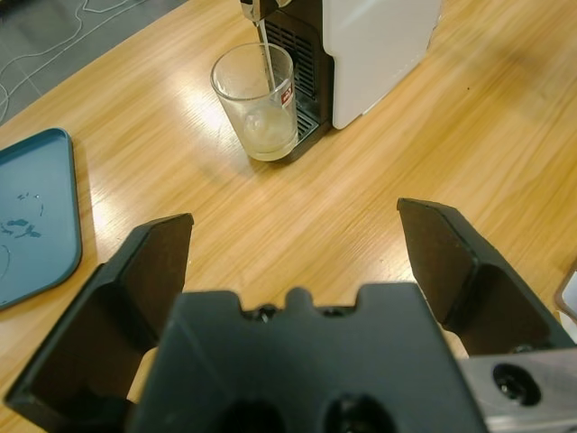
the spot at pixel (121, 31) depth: 1749 millimeters.
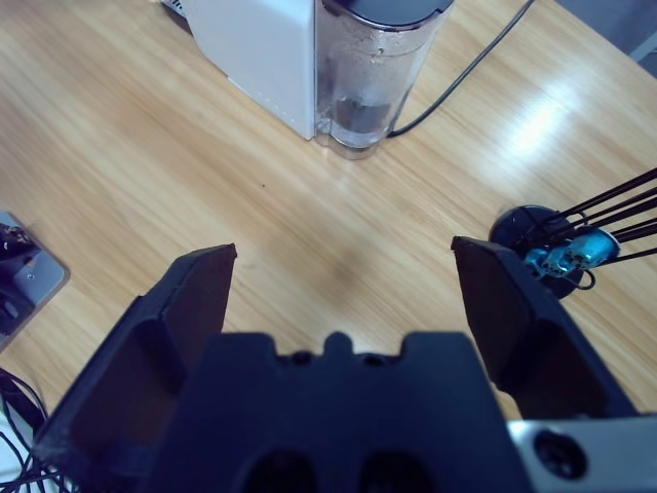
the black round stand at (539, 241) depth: 316 millimeters.
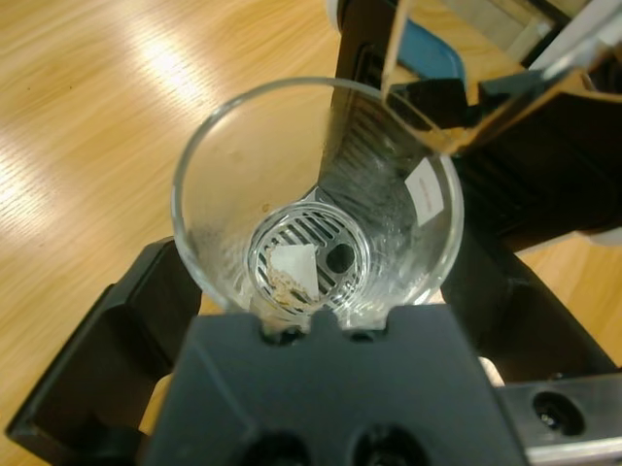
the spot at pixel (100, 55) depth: 204 millimeters.
